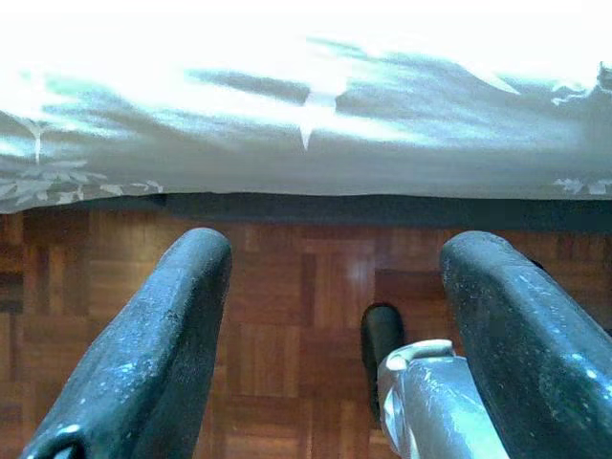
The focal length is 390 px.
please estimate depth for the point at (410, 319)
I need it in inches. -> ~27.4 inches
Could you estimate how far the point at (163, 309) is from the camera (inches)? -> ~2.5 inches
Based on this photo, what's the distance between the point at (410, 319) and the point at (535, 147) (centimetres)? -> ~49.8 centimetres
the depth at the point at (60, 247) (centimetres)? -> ~72.5 centimetres
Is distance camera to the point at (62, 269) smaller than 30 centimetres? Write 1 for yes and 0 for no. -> 0
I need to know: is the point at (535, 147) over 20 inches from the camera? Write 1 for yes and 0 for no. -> 0
